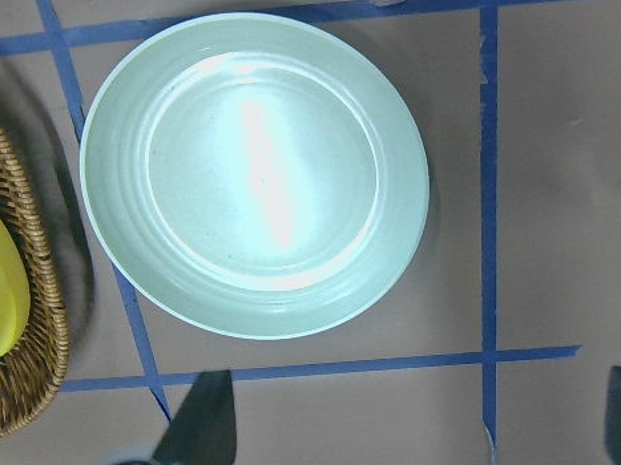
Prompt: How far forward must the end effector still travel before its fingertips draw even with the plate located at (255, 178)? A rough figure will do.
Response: Around 22 cm forward.

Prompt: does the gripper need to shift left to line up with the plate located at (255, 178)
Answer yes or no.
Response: Yes.

